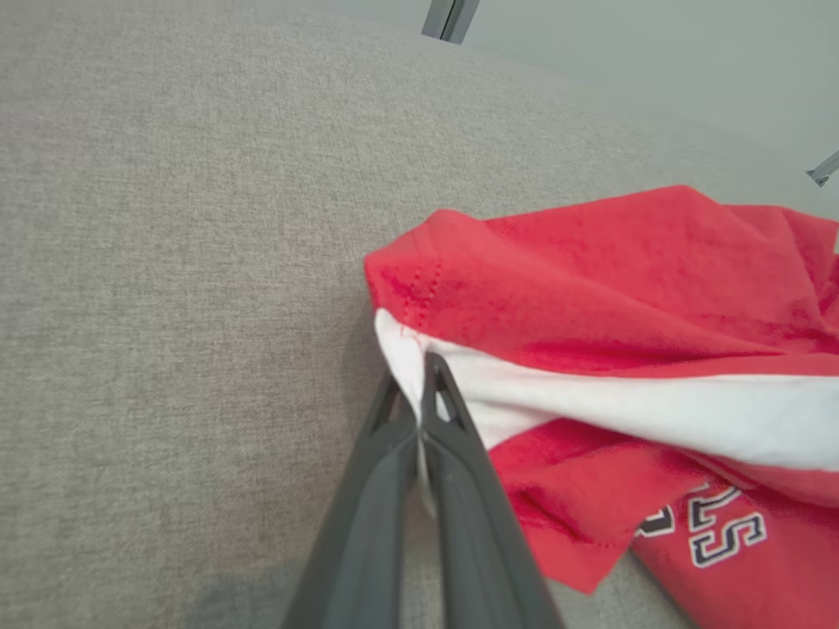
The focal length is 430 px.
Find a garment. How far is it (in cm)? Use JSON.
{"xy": [703, 391], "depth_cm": 13.4}
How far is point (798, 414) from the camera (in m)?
0.141
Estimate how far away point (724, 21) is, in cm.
64.0
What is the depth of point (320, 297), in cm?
14.8
